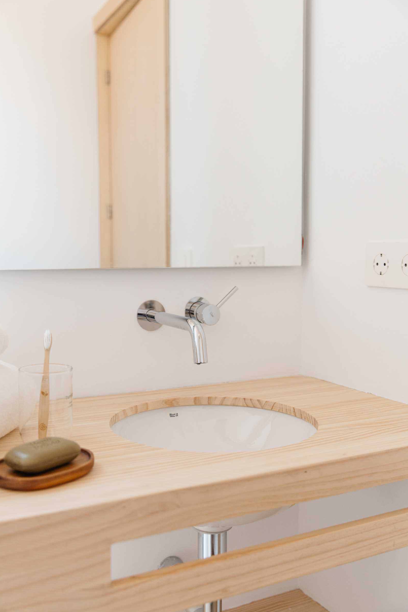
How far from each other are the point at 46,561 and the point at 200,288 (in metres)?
0.71

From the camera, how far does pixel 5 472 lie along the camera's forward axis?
621 millimetres

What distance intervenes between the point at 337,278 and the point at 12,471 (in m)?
0.80

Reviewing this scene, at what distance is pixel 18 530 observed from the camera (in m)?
0.53

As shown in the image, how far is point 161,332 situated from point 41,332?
9.8 inches

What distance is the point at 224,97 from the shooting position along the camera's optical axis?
1.16m

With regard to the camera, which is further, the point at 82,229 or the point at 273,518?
the point at 273,518

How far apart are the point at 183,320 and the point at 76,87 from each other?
477 millimetres

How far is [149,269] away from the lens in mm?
1103

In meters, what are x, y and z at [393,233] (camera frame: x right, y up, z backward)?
(0.36, 0.14, -1.02)

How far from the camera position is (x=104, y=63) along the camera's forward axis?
1006 mm

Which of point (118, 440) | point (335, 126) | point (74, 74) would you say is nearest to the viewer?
point (118, 440)

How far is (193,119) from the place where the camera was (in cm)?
113

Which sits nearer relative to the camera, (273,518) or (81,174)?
(81,174)

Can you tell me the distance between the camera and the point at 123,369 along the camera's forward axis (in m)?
1.10

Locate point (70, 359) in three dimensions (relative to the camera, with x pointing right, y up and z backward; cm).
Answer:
(-26, -11, -105)

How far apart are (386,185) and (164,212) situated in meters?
0.44

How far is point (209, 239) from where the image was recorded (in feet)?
3.83

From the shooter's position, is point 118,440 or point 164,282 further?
point 164,282

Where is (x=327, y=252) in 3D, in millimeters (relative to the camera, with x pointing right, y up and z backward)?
(280, 122, -1211)

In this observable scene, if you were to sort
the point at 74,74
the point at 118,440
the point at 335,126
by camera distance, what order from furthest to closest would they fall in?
the point at 335,126
the point at 74,74
the point at 118,440

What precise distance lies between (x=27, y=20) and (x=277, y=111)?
0.56 metres

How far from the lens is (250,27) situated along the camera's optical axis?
1.19m
